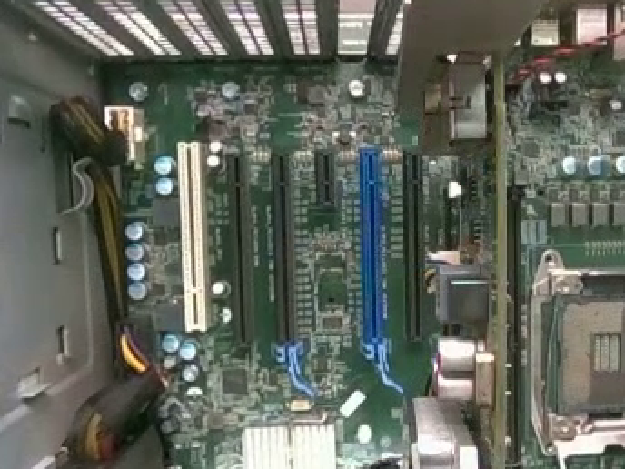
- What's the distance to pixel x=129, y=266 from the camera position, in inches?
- About 13.4 inches.
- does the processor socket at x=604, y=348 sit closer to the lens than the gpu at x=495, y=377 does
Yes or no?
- No.
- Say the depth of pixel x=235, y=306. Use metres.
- About 0.342 metres.
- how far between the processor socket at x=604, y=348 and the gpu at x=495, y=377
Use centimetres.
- About 23.6 centimetres.
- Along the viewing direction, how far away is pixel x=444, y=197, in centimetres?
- About 33.8 centimetres.
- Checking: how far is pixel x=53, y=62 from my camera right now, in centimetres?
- About 29.3 centimetres.
